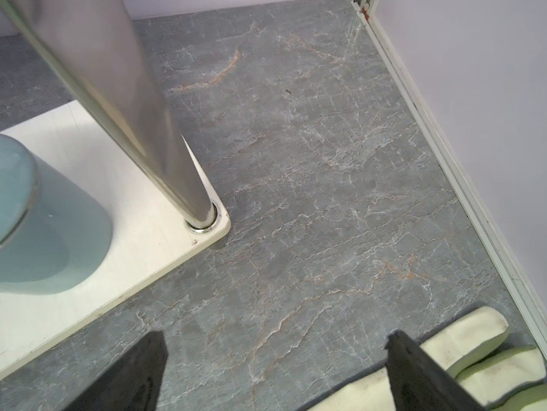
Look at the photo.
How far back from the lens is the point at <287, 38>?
0.419 m.
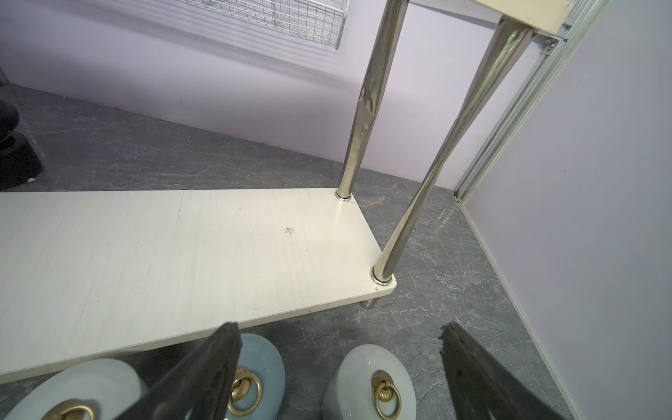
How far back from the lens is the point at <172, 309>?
0.232 m.
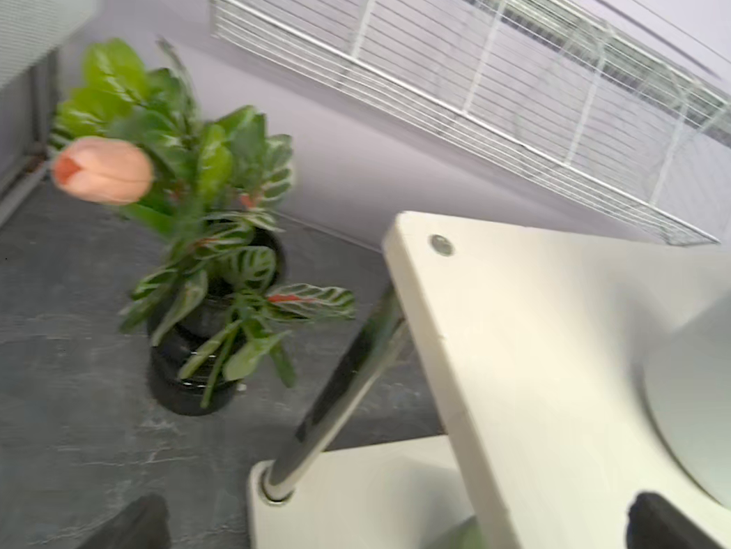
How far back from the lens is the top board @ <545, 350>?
0.193 m.
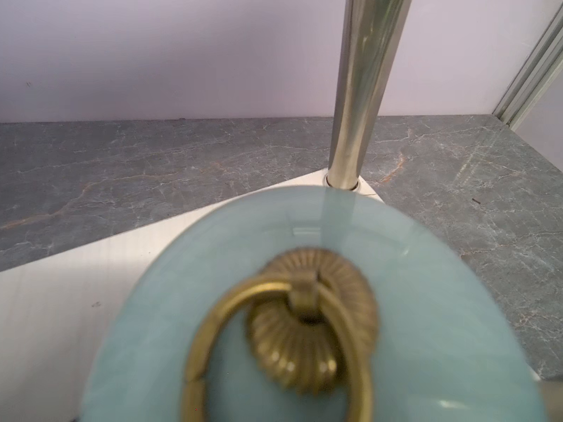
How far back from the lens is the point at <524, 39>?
0.343 m.
